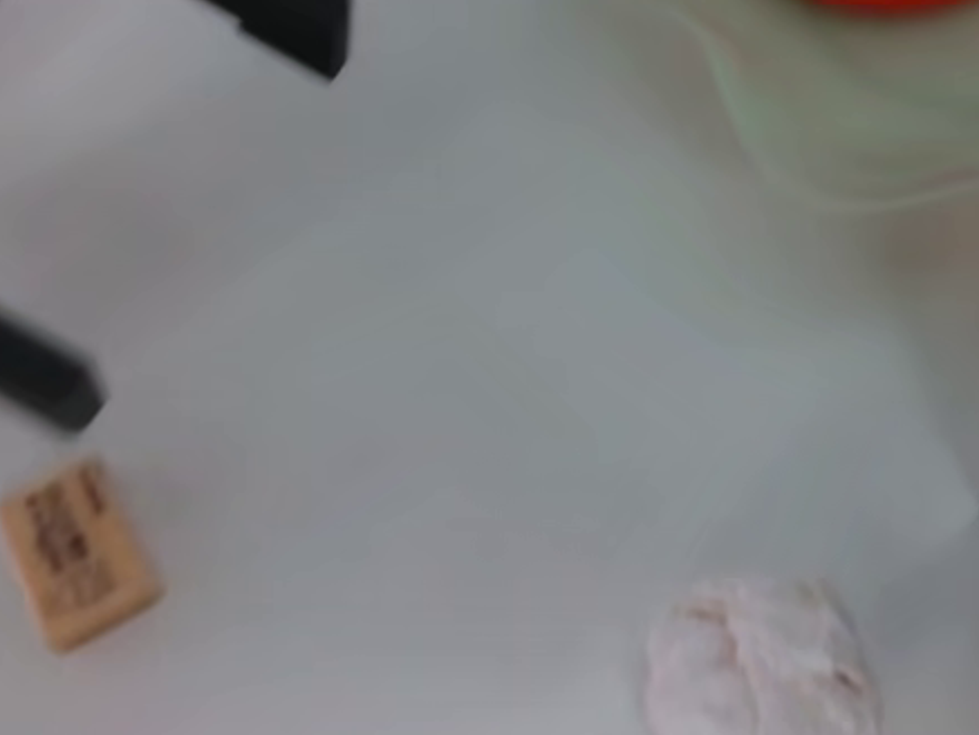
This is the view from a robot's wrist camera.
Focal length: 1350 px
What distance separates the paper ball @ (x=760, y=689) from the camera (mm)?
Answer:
About 273 mm
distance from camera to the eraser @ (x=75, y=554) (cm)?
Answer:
About 27 cm
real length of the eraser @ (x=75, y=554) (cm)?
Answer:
About 3 cm
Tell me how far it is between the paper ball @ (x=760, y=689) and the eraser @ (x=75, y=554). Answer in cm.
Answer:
About 14 cm
